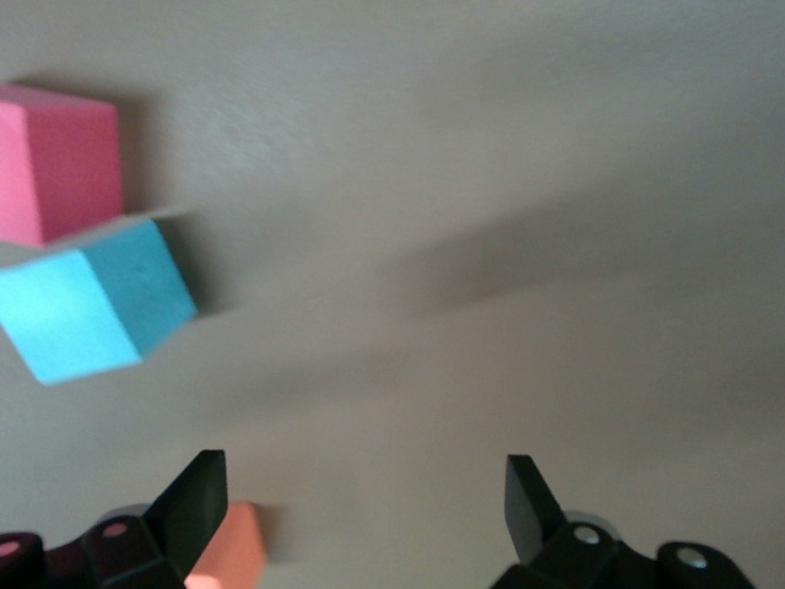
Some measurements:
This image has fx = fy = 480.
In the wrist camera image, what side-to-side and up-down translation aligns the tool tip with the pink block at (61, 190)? Left by 5.6 in, up by 4.2 in
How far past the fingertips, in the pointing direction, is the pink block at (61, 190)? Roughly 2.4 in
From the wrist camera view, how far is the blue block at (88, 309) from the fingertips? Roughly 6.2 in
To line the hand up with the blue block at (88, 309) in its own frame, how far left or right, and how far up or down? Left by 5.3 in, up by 2.1 in
